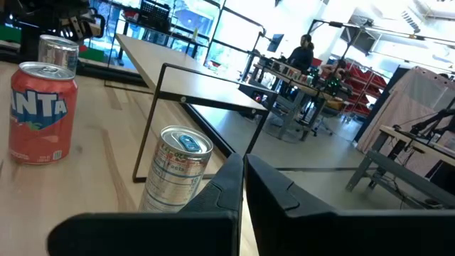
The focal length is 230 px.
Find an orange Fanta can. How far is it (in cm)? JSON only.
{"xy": [41, 114], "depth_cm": 27.0}
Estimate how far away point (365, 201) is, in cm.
249.0
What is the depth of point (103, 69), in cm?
68.9
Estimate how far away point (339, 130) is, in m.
4.684
